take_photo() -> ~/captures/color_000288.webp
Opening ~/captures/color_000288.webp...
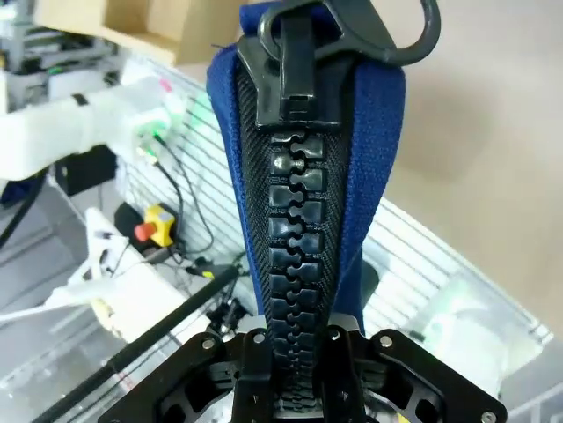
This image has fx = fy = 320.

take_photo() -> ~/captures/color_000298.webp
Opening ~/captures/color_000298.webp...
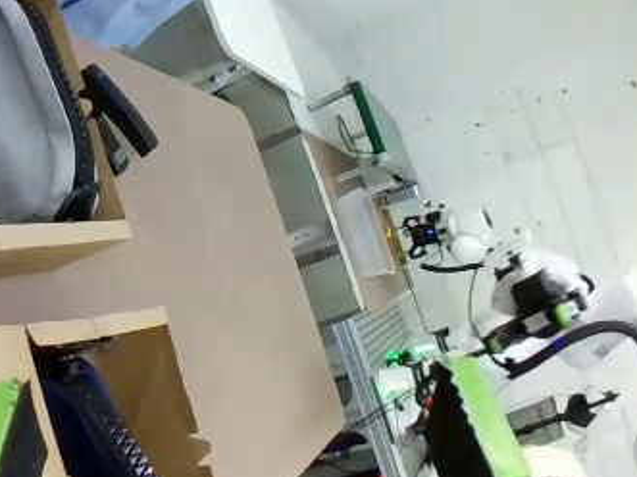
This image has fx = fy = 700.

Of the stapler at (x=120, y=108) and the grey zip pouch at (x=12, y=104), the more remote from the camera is the stapler.
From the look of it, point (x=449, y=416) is 5.2 inches from the camera.
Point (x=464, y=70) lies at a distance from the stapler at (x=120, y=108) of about 120.2 inches.
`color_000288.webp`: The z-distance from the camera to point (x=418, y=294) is 19.3 inches.
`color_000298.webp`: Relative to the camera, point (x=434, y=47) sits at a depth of 140.1 inches.
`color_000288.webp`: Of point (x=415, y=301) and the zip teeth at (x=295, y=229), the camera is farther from point (x=415, y=301).
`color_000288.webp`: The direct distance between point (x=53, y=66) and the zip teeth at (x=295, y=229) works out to 90.2 inches.
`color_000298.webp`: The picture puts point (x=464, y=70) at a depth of 138.3 inches.
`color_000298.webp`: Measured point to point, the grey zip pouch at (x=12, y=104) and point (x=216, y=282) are 18.3 inches apart.
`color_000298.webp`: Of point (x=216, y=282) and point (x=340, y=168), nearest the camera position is point (x=216, y=282).
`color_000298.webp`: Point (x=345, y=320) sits 88.1 inches from the camera.
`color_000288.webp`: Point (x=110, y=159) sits 76.0 inches from the camera.
